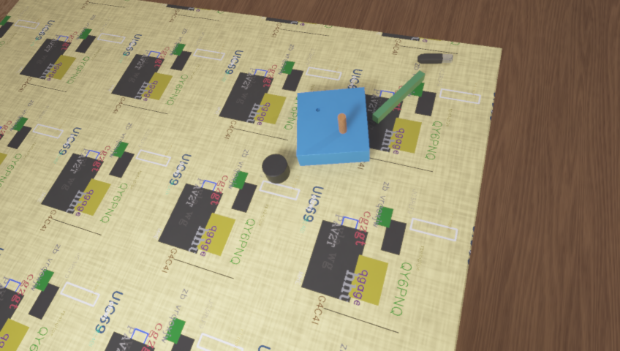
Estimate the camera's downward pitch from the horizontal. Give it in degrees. 63 deg.
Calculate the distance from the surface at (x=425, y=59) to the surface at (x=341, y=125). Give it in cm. 19.8 centimeters.
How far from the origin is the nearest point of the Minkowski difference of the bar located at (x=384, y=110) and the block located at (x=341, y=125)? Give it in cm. 1.0 centimeters.
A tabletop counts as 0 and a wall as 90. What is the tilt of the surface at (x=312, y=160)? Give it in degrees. 90 deg.
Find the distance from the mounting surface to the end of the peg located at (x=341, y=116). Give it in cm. 3.4 centimeters.
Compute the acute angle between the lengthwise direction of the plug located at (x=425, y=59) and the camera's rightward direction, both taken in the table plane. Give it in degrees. 6 deg.
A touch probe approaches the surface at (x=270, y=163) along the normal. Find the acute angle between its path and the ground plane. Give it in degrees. 90 deg.
